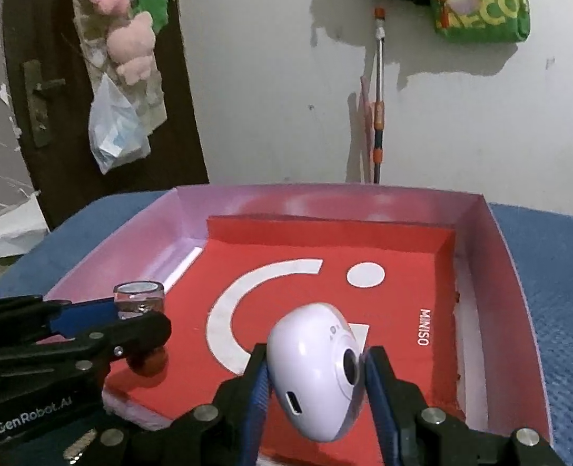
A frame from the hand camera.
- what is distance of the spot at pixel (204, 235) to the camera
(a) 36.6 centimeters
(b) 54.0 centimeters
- a
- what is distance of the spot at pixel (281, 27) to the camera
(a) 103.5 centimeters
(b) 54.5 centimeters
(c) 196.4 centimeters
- a
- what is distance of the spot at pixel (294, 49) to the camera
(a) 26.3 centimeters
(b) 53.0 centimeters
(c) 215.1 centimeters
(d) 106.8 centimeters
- d
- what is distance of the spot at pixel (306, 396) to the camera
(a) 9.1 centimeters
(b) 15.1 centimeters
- a
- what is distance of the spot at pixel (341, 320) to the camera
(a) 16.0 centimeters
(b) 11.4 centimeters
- b
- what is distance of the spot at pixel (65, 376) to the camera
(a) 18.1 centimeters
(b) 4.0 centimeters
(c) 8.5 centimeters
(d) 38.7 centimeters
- c
